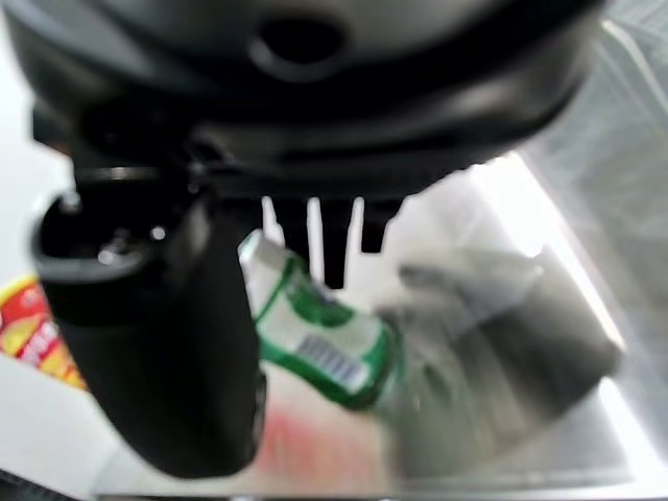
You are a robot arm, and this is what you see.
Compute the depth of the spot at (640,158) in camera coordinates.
12.5 centimetres.

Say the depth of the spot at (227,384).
7.7 centimetres.

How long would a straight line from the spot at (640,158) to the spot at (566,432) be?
11.0 centimetres.

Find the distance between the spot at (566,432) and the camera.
9.8 centimetres.

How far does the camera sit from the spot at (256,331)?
9.0 centimetres.

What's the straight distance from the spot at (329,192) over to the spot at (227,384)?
5.3 centimetres.

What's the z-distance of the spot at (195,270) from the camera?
6.4 centimetres.

